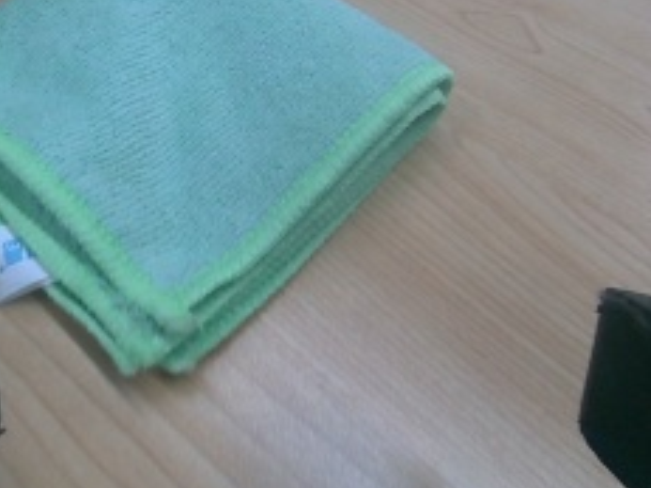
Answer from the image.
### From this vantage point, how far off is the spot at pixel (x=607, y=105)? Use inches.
8.3 in.

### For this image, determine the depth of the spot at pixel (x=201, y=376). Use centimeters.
I'd say 14.9 cm.

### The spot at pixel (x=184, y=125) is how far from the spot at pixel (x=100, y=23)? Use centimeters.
4.5 cm

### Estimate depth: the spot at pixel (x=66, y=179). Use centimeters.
Depth: 15.0 cm.

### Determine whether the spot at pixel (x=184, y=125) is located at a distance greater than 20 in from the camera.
No

